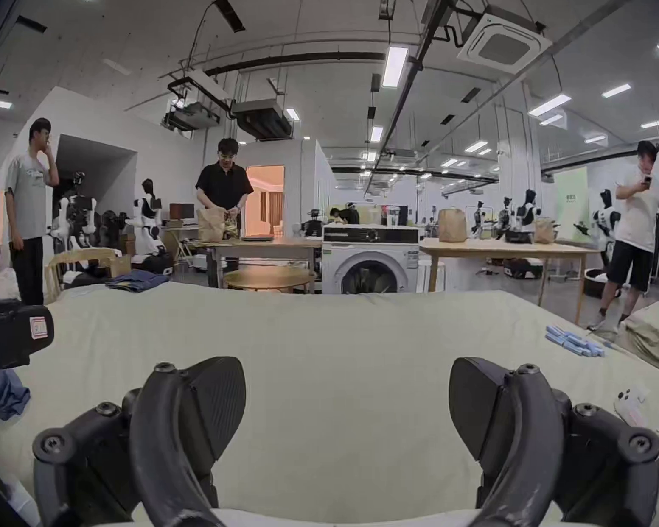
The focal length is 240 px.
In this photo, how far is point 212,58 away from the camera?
3522mm

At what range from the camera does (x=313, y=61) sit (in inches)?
185.51

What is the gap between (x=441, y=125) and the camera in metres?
7.393

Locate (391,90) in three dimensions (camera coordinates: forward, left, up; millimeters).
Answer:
(6072, -1875, 5373)

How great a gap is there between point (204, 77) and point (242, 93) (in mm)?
2621

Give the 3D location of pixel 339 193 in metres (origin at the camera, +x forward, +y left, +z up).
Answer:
(7.981, -0.318, 2.380)

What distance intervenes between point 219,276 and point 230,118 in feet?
17.098

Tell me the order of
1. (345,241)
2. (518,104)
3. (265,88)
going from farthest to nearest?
(265,88)
(518,104)
(345,241)

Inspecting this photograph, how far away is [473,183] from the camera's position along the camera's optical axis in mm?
6950

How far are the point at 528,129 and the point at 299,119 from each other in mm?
7434

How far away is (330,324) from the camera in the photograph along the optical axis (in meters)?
0.712

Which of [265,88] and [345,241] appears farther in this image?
[265,88]

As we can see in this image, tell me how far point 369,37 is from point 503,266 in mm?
4711

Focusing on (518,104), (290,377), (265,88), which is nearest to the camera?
(290,377)

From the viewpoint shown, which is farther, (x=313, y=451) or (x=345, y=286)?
(x=345, y=286)

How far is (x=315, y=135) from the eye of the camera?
7827 millimetres

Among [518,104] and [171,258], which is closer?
[171,258]

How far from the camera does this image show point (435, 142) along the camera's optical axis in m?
7.613

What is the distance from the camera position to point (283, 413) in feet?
1.134

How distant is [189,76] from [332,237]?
4123mm

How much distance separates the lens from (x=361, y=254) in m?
1.397

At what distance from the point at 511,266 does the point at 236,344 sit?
4.275 m

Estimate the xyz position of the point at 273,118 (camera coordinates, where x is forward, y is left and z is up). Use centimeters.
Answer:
(476.8, 132.1, 328.7)
